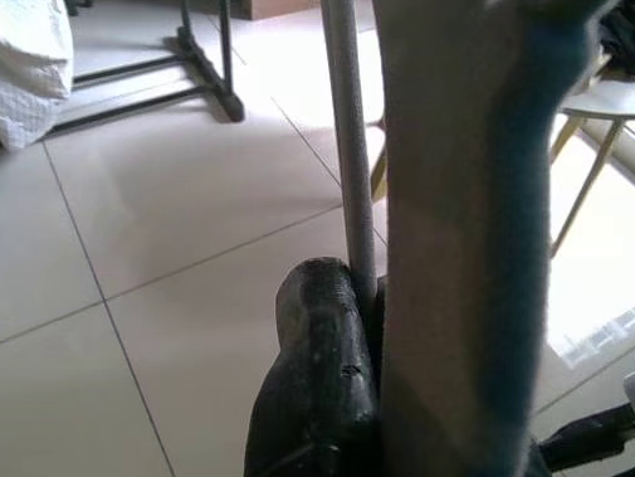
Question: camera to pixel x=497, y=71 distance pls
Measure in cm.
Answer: Approx. 6.4 cm.

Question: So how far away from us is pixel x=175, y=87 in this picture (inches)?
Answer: Approx. 48.1 in.

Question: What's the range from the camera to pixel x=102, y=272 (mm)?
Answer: Approx. 937 mm.

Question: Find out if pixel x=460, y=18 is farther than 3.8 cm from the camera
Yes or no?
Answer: Yes.

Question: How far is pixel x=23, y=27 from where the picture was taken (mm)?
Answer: Approx. 785 mm.

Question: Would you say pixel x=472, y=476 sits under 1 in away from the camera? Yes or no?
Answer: No.

